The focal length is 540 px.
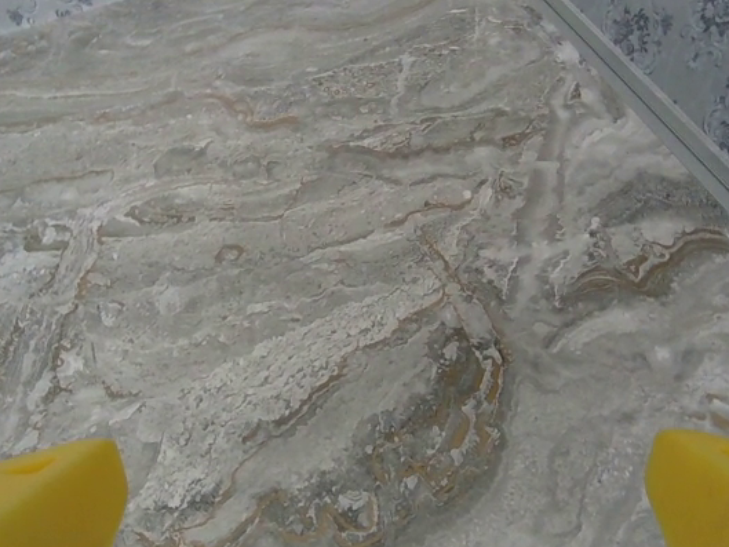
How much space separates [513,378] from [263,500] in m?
0.11

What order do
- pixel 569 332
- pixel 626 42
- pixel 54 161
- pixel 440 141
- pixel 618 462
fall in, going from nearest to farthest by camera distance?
pixel 618 462, pixel 569 332, pixel 440 141, pixel 54 161, pixel 626 42

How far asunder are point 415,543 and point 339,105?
0.23m

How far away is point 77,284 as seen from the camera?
10.76 inches

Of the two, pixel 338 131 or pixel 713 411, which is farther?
pixel 338 131

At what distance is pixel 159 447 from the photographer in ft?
0.74

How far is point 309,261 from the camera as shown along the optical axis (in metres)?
0.26

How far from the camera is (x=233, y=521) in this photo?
0.681 feet

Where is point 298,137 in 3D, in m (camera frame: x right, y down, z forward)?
(-0.038, -0.079, 0.309)

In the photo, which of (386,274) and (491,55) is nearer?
(386,274)

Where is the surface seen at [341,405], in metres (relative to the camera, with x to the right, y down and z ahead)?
(-0.010, 0.055, 0.226)

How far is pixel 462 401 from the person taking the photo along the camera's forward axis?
22.0 cm

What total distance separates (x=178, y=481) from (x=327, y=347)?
0.261 ft

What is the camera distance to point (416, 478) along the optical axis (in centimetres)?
20.8

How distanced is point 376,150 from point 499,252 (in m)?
0.09

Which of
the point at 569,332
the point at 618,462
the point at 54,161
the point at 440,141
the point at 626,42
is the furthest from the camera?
the point at 626,42

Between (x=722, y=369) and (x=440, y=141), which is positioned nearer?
(x=722, y=369)

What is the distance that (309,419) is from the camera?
0.735 ft

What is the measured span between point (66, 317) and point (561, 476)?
23.4cm

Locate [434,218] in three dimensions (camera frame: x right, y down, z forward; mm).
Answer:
(35, -28, 268)

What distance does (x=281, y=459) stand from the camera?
8.56 inches

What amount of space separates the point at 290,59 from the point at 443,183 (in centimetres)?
14.4

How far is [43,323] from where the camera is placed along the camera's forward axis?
26.4cm
